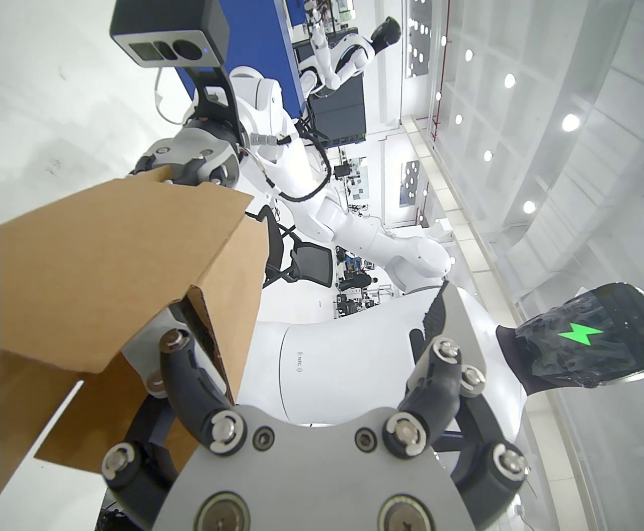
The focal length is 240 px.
Looking at this photo, is the spot at (504,247) or the spot at (329,285) farther from where the picture was taken?
spot at (504,247)

Between the spot at (311,62) and the spot at (146,371), which is nearer the lens?
spot at (146,371)

depth check: the spot at (487,204) vs the spot at (285,401), which is farther
spot at (487,204)

Tell me the distance from the camera to the spot at (261,218). (Unit: metres) A rough figure will do.
1.6

The spot at (261,218) and the spot at (329,285): distance (metres)? A rough figure will do.
0.7

Please give distance of the spot at (146,371) from the spot at (504,247). (Unit: metres) A rough figure will do.
6.7

What distance separates the spot at (285,401) from the spot at (487,204) (metres)? A rough figure will do.
6.8

